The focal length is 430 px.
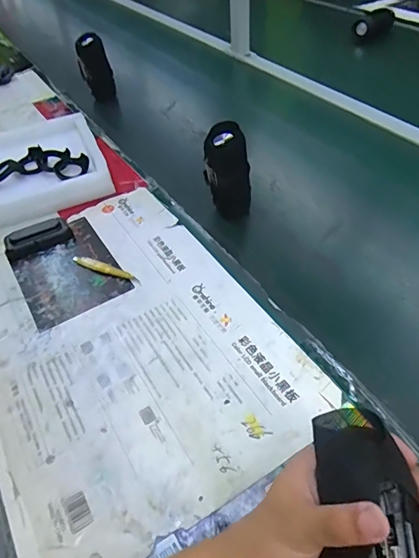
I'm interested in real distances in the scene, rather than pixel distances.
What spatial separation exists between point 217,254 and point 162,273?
0.09 metres

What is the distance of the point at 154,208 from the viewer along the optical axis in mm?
767

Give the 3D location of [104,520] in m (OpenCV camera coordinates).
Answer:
(-0.103, 0.236, 0.425)

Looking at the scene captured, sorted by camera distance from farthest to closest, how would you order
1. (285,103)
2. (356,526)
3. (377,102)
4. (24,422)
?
(377,102) → (285,103) → (24,422) → (356,526)

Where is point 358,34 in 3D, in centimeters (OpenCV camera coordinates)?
(45.3, -74.2, 131.6)

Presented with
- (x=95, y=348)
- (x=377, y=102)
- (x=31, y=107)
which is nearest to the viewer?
(x=95, y=348)

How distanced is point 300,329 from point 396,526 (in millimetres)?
293

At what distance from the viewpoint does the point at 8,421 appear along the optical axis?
0.51 m

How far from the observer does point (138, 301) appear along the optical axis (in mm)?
625

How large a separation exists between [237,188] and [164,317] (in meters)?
0.26

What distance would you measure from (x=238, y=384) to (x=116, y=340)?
178 mm

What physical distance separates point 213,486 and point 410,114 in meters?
1.44

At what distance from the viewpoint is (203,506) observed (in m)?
0.43

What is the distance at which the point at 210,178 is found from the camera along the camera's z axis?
0.72 m

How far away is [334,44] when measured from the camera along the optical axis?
1676 millimetres

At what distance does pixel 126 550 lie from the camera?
1.332 ft

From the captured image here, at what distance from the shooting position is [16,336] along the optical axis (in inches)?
23.65

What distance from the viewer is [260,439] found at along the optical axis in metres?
0.47

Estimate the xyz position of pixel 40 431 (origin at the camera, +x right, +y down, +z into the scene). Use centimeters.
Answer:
(-19.3, 17.5, 49.7)

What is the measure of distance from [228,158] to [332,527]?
0.53 metres

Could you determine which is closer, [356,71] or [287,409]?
[287,409]

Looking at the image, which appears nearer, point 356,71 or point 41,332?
point 41,332

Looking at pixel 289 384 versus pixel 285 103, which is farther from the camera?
pixel 285 103
